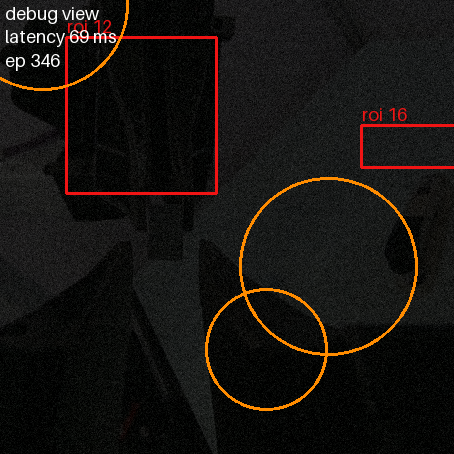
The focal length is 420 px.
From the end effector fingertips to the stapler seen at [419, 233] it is 0.397 m.
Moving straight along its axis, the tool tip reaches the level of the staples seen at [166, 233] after 0.010 m.
